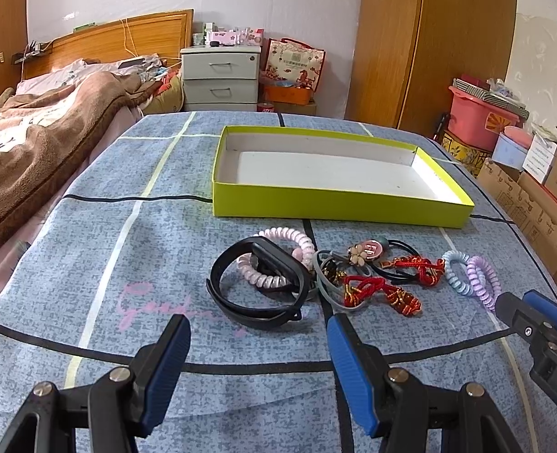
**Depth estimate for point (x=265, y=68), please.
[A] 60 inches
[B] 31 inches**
A

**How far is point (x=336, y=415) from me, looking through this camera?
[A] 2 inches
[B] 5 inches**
B

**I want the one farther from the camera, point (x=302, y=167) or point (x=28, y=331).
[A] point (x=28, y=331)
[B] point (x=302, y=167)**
B

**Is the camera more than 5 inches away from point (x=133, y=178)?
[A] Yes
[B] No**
A

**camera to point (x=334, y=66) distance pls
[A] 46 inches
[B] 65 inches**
B

